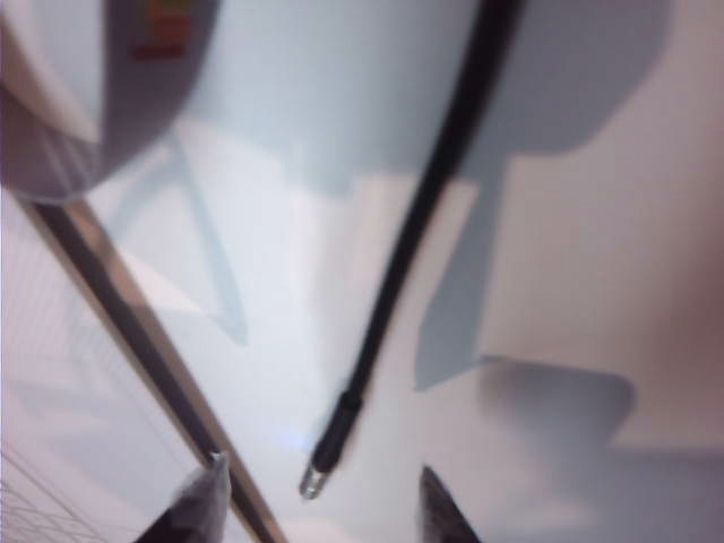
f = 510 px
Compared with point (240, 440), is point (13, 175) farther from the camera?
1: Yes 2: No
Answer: 2
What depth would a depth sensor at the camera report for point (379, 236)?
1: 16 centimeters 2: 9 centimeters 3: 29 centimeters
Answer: 2
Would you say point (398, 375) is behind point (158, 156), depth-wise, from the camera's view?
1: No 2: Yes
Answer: 2
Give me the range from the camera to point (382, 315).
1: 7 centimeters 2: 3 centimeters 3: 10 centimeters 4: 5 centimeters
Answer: 3
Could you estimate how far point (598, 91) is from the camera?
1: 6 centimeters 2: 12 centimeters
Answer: 1
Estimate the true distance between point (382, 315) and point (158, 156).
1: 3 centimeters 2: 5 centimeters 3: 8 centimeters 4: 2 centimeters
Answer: 2
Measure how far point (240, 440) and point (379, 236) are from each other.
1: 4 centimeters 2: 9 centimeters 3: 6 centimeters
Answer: 2
